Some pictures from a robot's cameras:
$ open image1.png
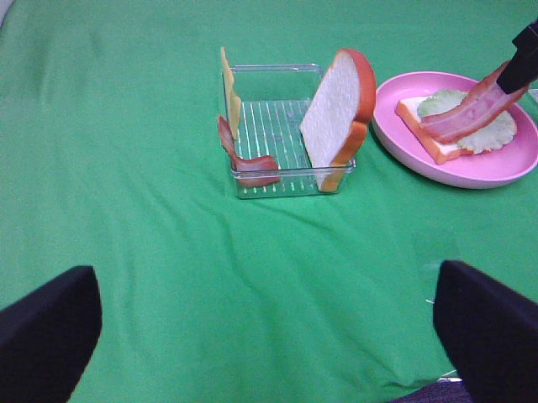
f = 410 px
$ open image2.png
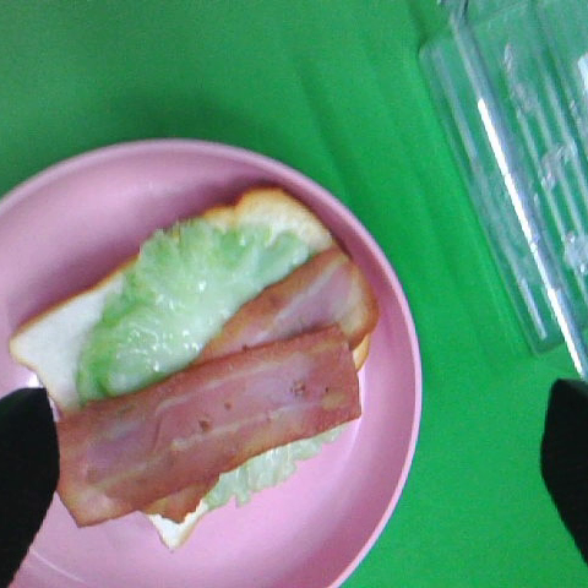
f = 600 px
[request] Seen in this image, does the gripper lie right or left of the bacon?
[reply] Right
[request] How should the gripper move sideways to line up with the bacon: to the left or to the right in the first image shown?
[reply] Right
